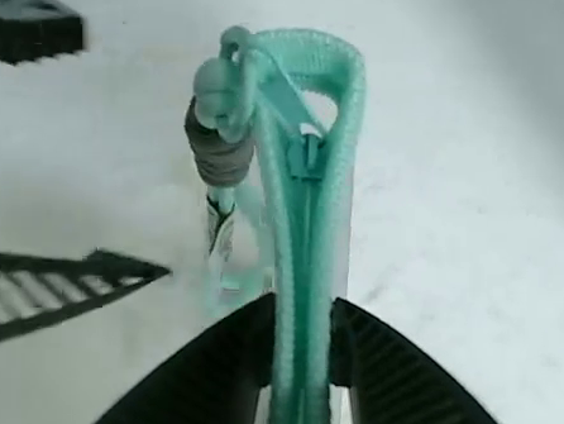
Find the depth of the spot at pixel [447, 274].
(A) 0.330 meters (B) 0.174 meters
A
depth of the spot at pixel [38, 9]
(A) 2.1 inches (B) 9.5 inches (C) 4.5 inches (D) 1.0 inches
C
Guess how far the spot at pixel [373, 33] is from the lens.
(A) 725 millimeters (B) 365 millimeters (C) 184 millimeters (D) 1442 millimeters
B
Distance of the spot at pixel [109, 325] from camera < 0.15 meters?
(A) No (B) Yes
A
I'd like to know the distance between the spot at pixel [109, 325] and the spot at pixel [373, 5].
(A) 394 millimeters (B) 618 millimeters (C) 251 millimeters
C
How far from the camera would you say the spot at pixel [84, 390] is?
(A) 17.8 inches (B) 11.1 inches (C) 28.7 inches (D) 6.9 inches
B
